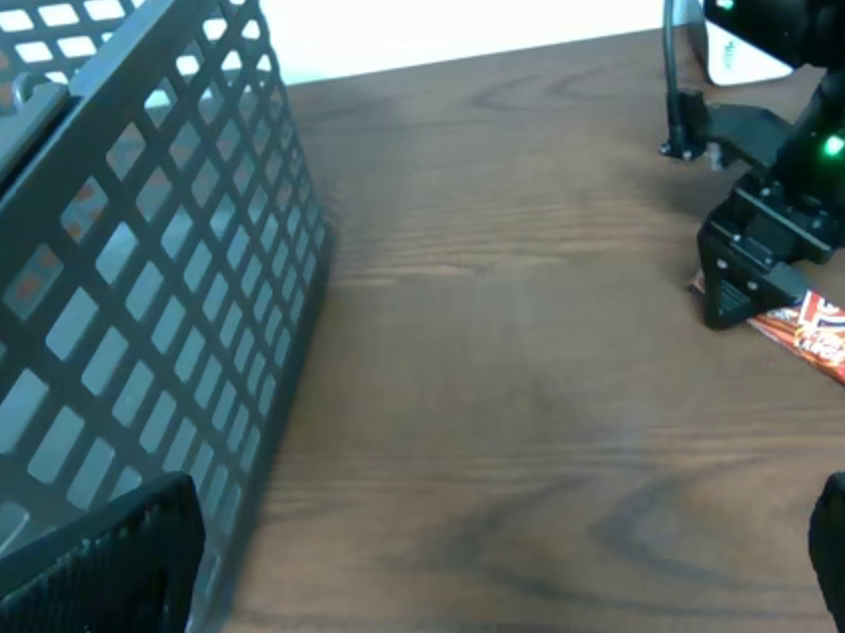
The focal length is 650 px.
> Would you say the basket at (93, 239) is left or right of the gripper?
Confirmed: left.
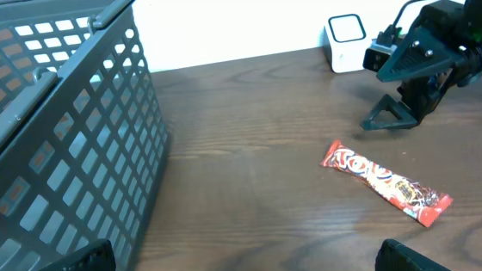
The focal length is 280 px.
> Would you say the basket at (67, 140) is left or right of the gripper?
Confirmed: left.
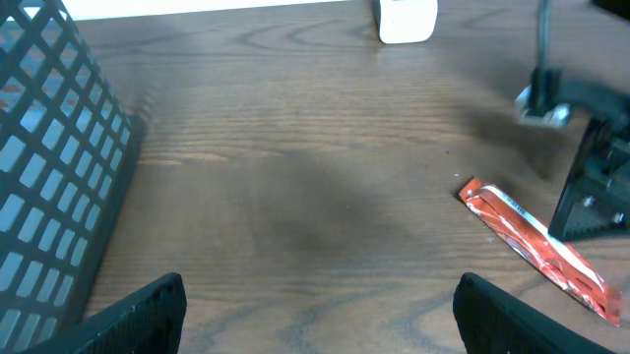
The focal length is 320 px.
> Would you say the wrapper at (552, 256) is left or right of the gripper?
Confirmed: right.
